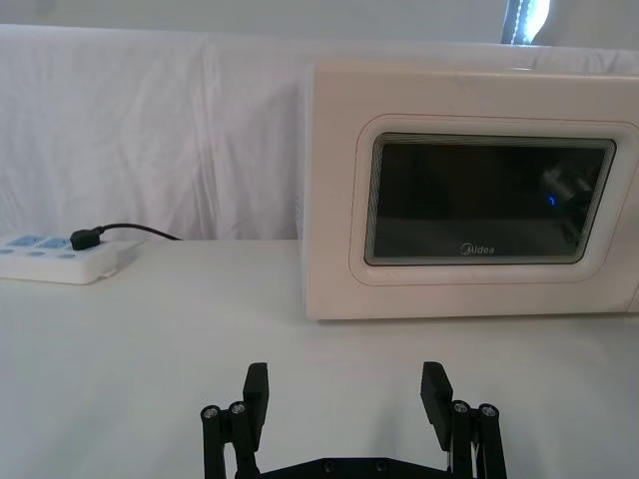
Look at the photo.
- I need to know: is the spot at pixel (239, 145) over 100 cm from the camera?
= No
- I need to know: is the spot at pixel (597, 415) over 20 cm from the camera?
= Yes
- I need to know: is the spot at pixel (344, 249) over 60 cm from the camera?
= No
